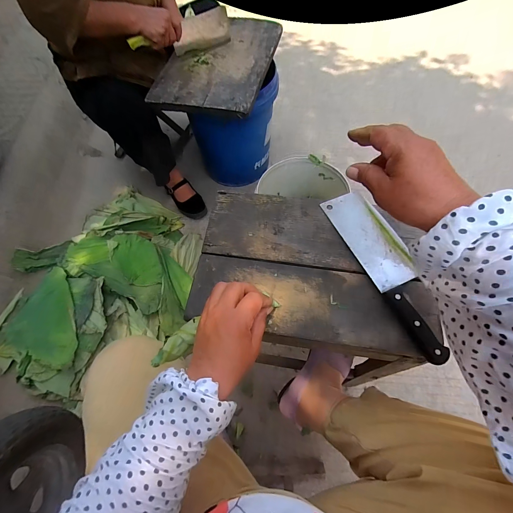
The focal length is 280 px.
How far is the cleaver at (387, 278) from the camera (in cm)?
41.5
